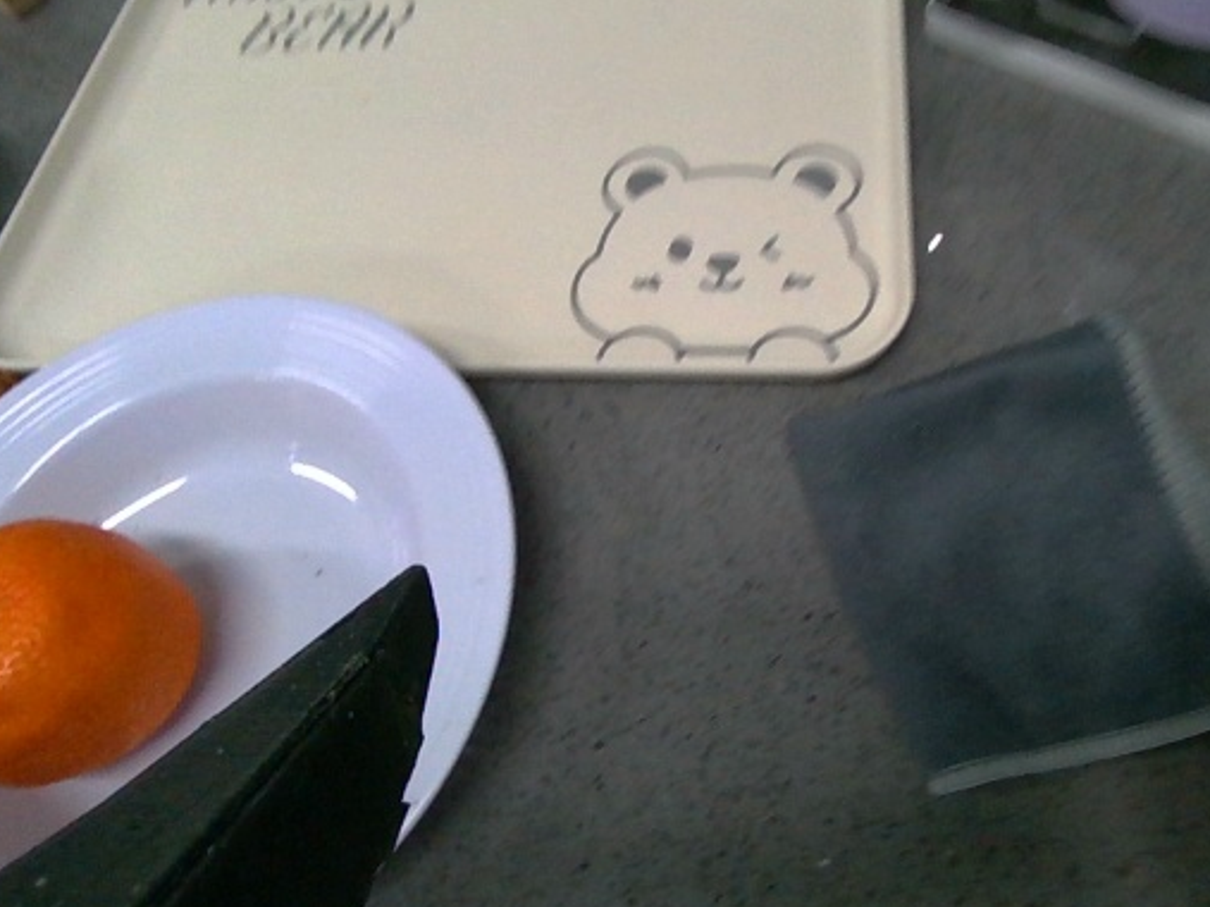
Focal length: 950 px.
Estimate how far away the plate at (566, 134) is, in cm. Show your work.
Actual span: about 38.3 cm
Edges: (58, 131), (905, 131)
Span in the image = 905 - 58 = 847 px
Depth = focal length * actual span / span in the image = 950 * 38.3 / 847 = 43.0 cm
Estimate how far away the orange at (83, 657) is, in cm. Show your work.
Actual span: about 7.0 cm
Edges: (83, 523), (83, 772)
Span in the image = 772 - 523 = 249 px
Depth = focal length * actual span / span in the image = 950 * 7.0 / 249 = 26.7 cm
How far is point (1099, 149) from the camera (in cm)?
38.0
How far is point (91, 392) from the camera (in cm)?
33.1
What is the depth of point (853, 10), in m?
0.431
